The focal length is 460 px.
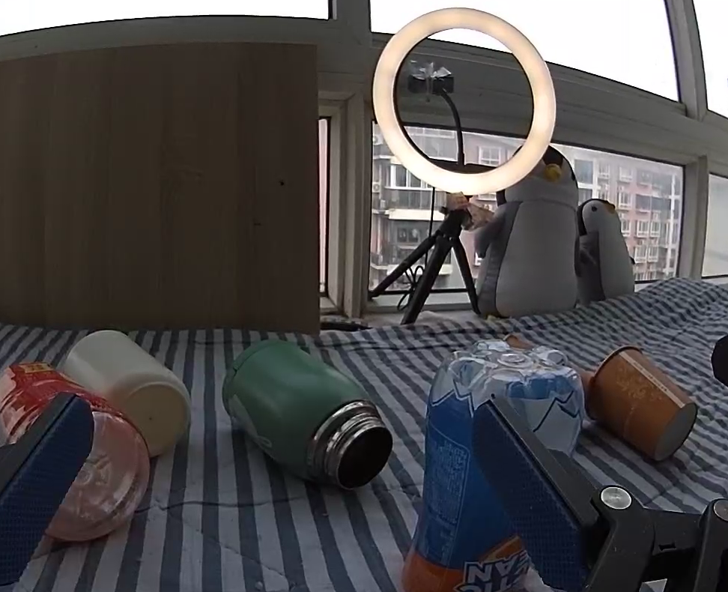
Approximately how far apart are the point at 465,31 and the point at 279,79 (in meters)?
0.26

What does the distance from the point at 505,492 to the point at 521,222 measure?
65.4 cm

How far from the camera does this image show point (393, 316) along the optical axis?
0.71 m

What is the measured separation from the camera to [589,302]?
0.76 meters

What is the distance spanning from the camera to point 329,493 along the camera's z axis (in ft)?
0.90

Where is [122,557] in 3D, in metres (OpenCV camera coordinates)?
(-0.118, 0.140, 0.189)

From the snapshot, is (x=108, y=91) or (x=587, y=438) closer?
(x=587, y=438)

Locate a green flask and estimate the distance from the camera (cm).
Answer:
(302, 411), 27.4 cm

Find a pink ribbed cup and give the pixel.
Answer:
[93, 464]

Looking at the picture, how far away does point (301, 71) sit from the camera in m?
0.57

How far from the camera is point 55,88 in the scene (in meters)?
0.48

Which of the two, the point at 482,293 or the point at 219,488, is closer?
the point at 219,488

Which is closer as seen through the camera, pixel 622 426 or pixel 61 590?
pixel 61 590

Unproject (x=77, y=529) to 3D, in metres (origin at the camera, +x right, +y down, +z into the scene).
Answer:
(-0.141, 0.127, 0.184)

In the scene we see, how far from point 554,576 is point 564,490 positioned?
17 mm

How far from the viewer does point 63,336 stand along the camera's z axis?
0.47 metres

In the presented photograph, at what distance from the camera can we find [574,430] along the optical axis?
0.511 feet

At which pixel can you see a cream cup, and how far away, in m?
[130, 387], 0.266 m

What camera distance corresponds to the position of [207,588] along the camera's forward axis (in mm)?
182

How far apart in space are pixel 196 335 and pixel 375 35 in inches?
20.36
